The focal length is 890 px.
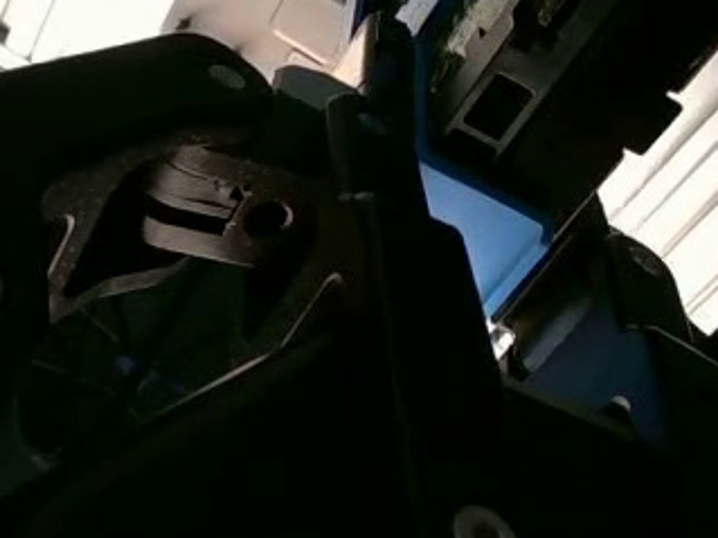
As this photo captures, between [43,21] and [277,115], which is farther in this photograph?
[43,21]

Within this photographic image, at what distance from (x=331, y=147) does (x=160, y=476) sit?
55mm

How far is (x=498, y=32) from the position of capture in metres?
0.125

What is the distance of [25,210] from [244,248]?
43 millimetres

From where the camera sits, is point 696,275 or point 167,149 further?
point 696,275

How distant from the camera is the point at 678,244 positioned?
20.55 inches

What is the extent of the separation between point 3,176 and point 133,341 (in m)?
1.366

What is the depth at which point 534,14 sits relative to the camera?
12.1 centimetres

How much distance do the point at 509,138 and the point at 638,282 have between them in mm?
28

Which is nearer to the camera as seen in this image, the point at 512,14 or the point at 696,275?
the point at 512,14

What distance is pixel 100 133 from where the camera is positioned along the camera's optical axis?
95 mm

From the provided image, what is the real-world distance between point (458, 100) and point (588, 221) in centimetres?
2.8

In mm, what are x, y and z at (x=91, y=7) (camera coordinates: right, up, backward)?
(-154, 150, -503)

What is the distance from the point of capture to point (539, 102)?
0.125 meters

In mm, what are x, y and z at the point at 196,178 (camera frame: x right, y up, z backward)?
(-21, 12, -115)

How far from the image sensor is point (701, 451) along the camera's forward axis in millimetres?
91

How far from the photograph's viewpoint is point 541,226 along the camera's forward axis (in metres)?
0.134

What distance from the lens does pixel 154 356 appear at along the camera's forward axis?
1.390 meters

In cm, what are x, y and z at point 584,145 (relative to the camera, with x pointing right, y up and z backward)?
(3.3, 1.8, -12.8)

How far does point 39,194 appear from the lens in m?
0.085
